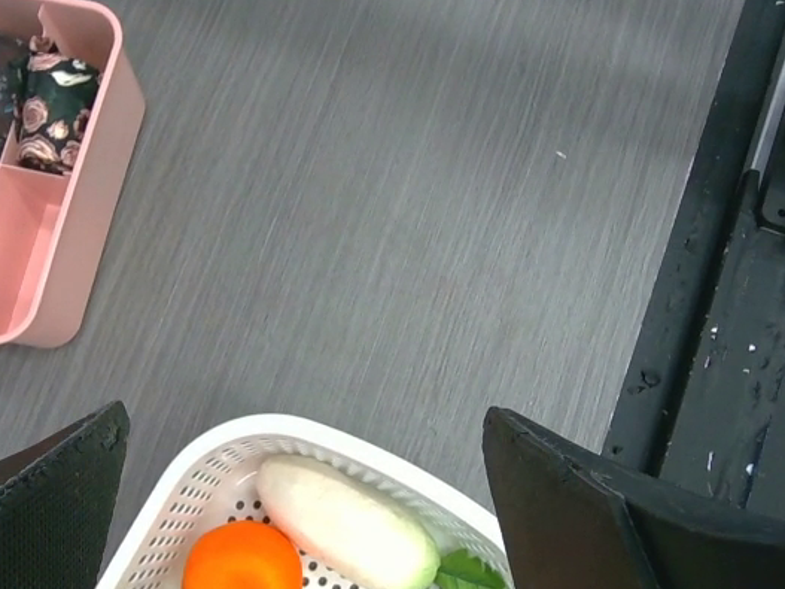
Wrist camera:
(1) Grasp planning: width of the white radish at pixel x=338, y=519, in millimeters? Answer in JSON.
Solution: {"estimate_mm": 53}
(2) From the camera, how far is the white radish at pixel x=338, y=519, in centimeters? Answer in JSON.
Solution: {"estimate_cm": 35.6}
